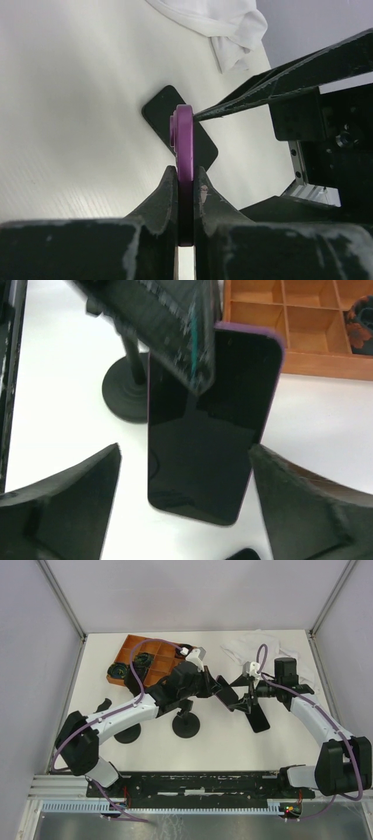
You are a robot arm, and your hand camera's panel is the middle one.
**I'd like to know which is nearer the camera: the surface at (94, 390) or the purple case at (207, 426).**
the purple case at (207, 426)

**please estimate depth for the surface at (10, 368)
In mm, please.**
approx. 379 millimetres

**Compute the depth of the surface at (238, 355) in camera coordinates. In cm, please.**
approx. 12.8 centimetres

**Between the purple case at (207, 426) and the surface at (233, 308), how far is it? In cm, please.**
approx. 30.0 centimetres

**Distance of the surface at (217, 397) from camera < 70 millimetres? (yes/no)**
no

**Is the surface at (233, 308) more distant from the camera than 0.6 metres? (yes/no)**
no

